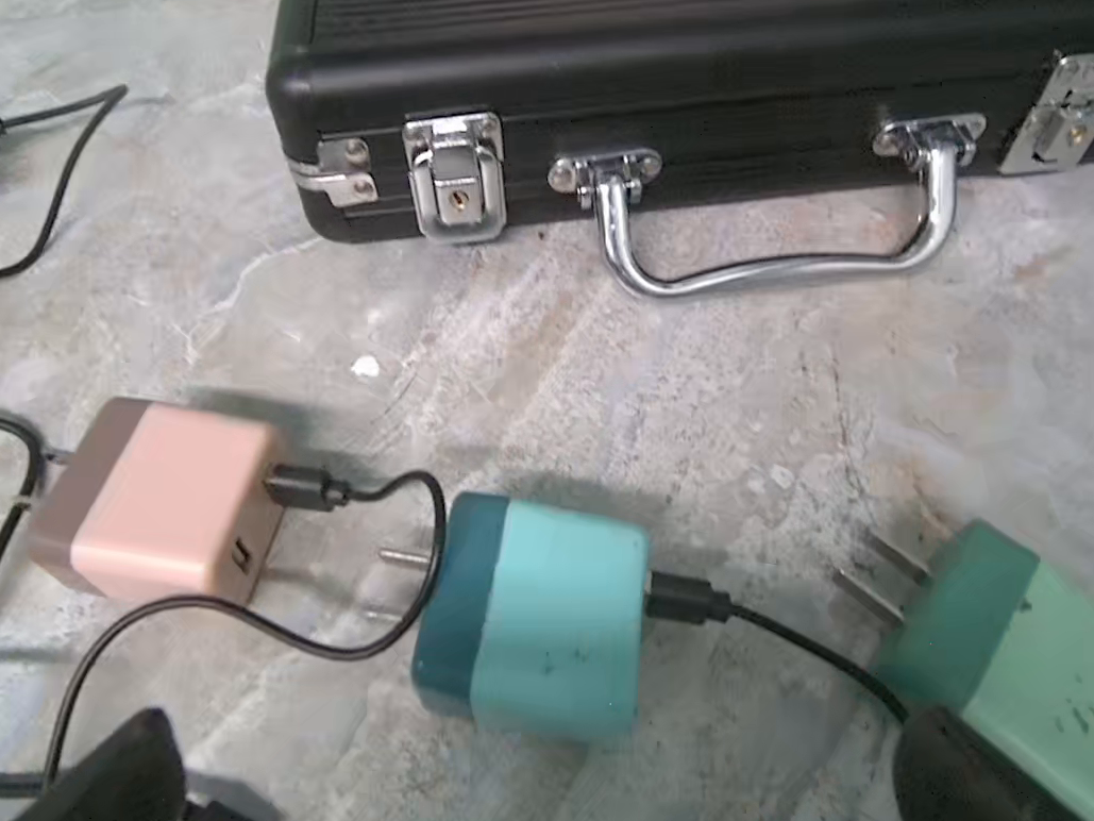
* **the teal charger @ column 536, row 613 width, estimated (centimetres):** 4.2
* **the pink charger @ column 160, row 516 to the light-green charger @ column 1004, row 649 dist (centimetres):** 17.8
